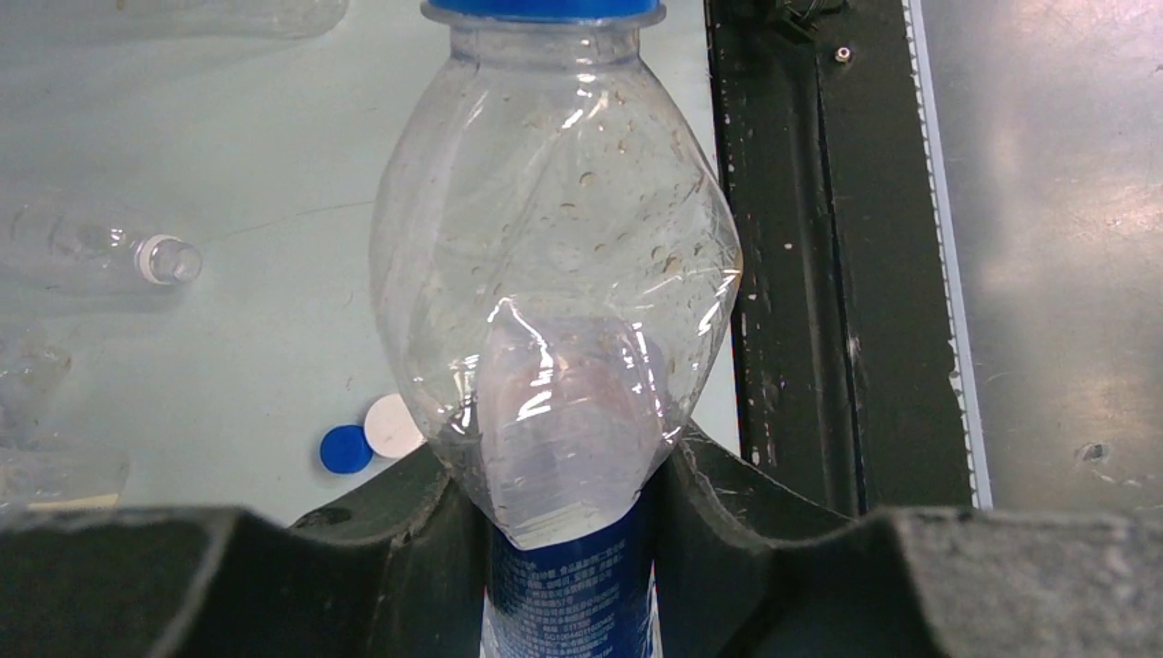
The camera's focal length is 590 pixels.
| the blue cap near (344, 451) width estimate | 3.2 cm |
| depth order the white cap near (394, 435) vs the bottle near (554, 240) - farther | The white cap |
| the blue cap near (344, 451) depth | 36.2 cm |
